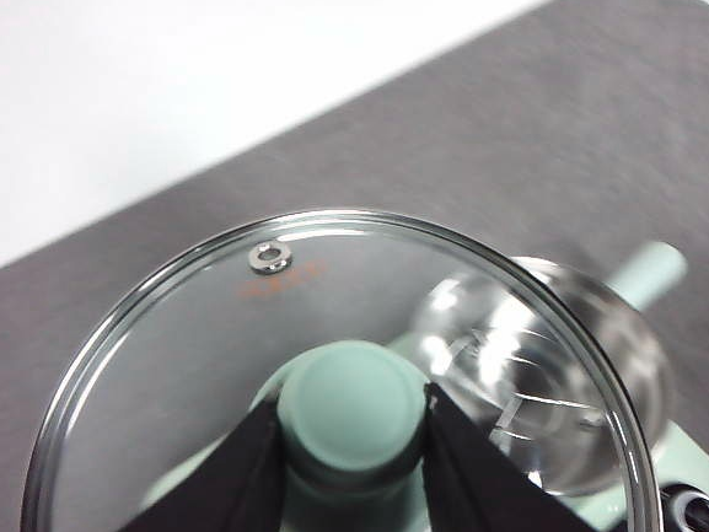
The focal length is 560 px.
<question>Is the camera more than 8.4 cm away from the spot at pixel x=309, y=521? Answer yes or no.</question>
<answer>yes</answer>
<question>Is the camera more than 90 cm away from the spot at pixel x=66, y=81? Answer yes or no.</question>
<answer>no</answer>
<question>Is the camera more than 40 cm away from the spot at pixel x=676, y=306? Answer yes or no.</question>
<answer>yes</answer>
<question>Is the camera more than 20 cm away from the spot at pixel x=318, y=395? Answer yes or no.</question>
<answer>no</answer>
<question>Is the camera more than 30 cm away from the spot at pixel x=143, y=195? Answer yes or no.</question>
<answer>yes</answer>
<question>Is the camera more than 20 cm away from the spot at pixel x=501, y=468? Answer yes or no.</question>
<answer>no</answer>
